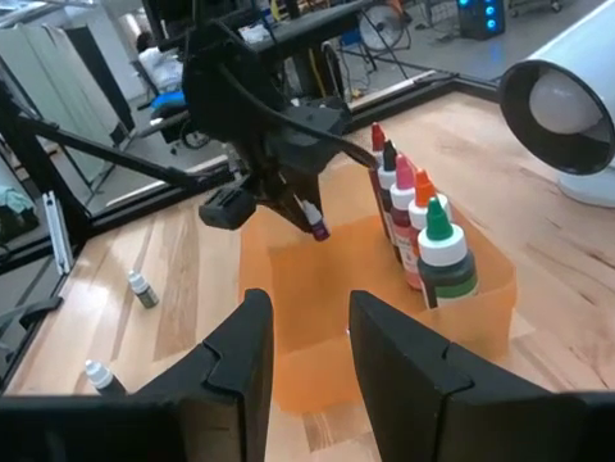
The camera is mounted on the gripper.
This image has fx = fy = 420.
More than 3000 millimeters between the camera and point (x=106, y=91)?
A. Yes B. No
A

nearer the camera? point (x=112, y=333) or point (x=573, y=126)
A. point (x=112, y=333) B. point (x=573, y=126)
B

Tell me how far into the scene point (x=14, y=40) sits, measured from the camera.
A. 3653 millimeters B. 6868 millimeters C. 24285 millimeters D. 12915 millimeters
A

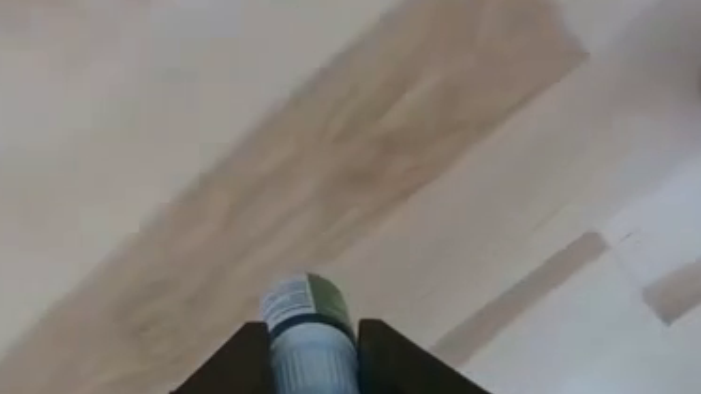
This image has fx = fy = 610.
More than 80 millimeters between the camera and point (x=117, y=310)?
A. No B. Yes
B

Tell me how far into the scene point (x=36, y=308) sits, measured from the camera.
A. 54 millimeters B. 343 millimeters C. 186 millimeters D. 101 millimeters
C

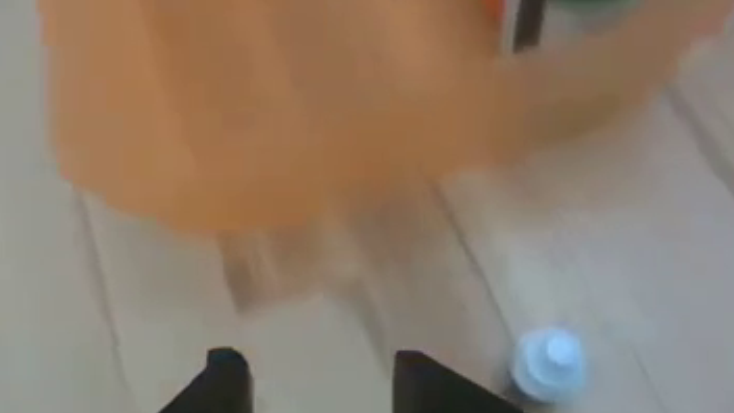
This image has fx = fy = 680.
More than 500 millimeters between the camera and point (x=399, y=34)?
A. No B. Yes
A

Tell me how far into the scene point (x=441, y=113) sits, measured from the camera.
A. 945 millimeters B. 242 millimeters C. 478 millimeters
B

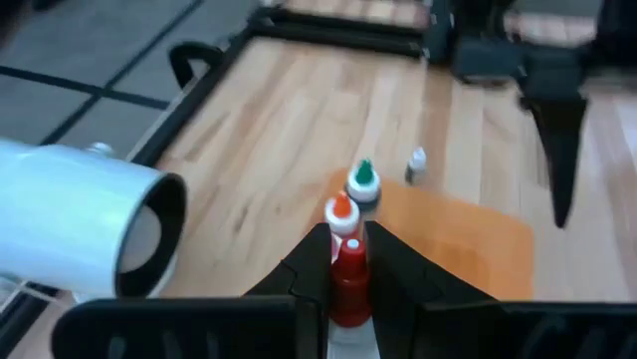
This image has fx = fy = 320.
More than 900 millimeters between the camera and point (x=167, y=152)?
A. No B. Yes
A

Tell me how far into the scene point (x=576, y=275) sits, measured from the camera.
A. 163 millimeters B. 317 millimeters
B

